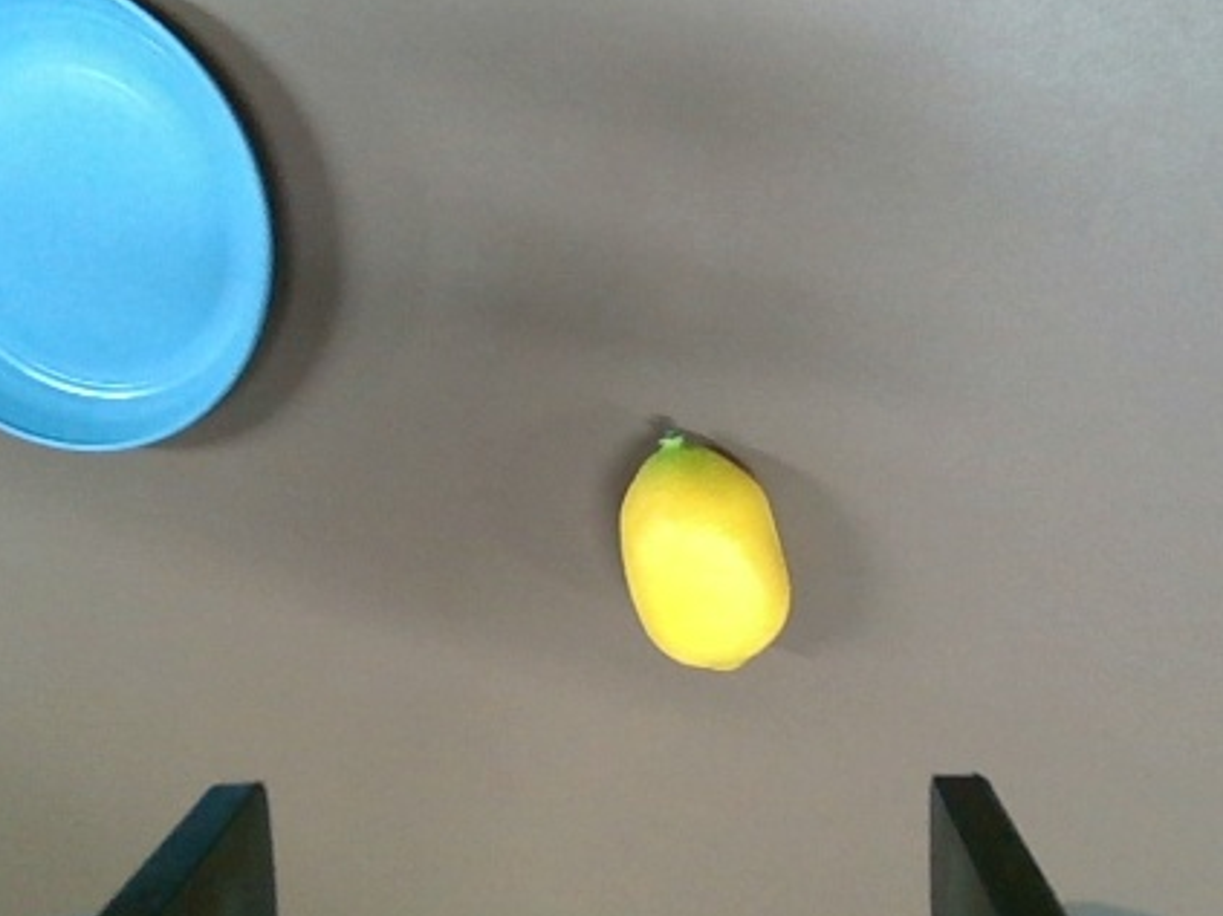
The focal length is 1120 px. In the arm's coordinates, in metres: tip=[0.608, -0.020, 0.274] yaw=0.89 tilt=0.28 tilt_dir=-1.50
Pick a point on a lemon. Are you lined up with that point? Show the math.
Lemon: at (701, 538)
Where the gripper would land: (795, 323)
Error right in the image ~ -0.027 m
Error up in the image ~ -0.067 m
Image right, in the arm's axes = (cos(yaw), sin(yaw)) = (cos(0.89), sin(0.89)) = (0.629, 0.777)
Image up, in the arm's axes = (-sin(yaw), cos(yaw)) = (-0.777, 0.629)
Move = error right * image right + error up * image up = -0.027 * (0.629, 0.777) + (-0.067) * (-0.777, 0.629) = (0.035, -0.063) m
Goal = tip + move = (0.608, -0.020) + (0.035, -0.063) = (0.643, -0.083) m
Distance to move = sqrt(0.035**2 + (-0.063)**2) = 0.072 m
Lined up (within 0.02 m)? 0.072 >= 0.02, so no
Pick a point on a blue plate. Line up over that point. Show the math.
Blue plate: at (44, 195)
Where the gripper would land: (795, 323)
Error right in the image ~ -0.309 m
Error up in the image ~ 0.046 m
Image right, in the arm's axes = (cos(yaw), sin(yaw)) = (cos(0.89), sin(0.89)) = (0.629, 0.777)
Image up, in the arm's axes = (-sin(yaw), cos(yaw)) = (-0.777, 0.629)
Move = error right * image right + error up * image up = -0.309 * (0.629, 0.777) + 0.046 * (-0.777, 0.629) = (-0.230, -0.211) m
Goal = tip + move = (0.608, -0.020) + (-0.230, -0.211) = (0.378, -0.231) m
Distance to move = sqrt((-0.230)**2 + (-0.211)**2) = 0.312 m
Lined up already (within 0.02 m)? 0.312 >= 0.02, so no
